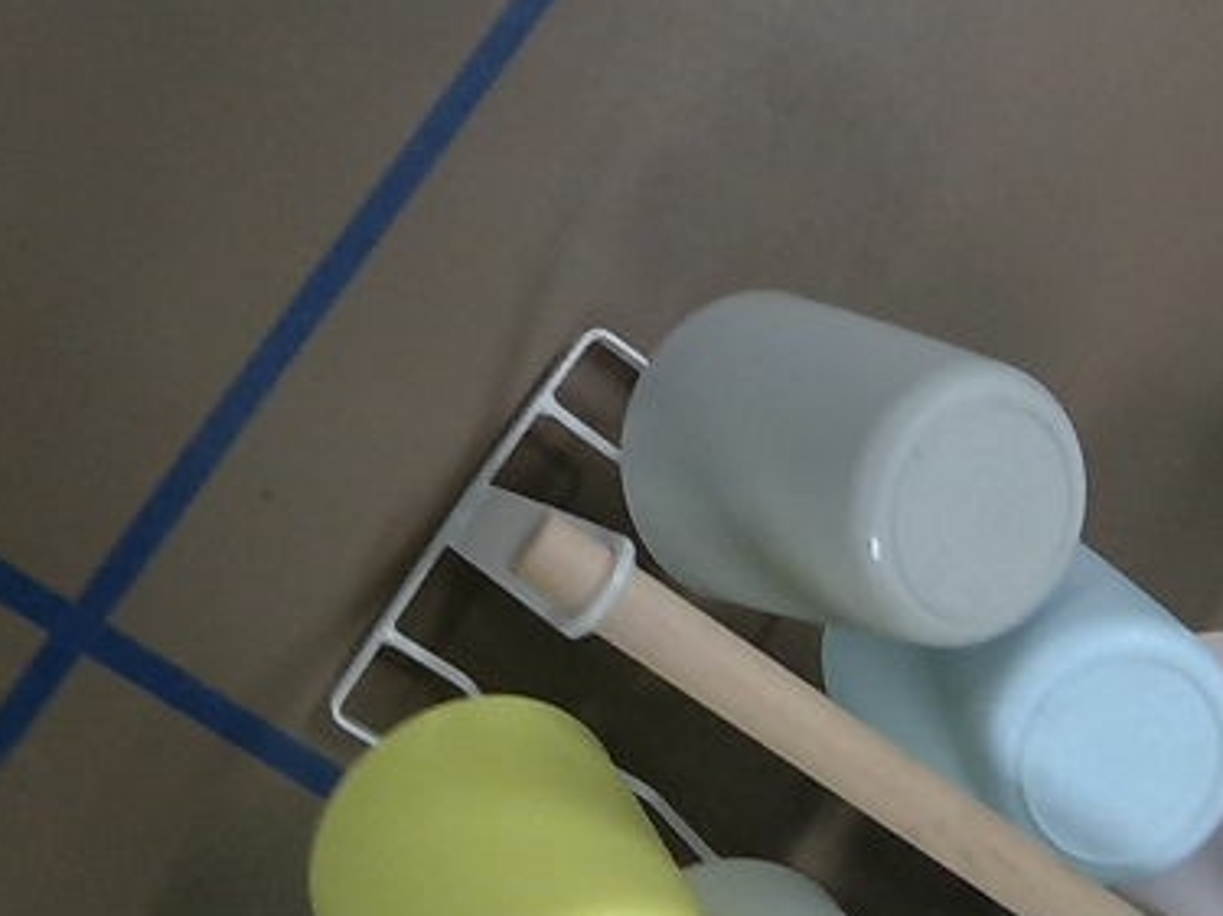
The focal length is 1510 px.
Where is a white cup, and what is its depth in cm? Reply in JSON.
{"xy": [826, 464], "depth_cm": 29.2}
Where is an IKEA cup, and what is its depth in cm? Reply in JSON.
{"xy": [500, 898], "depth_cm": 28.7}
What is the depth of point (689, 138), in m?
0.446
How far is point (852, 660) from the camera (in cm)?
36.2
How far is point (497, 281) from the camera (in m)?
0.433
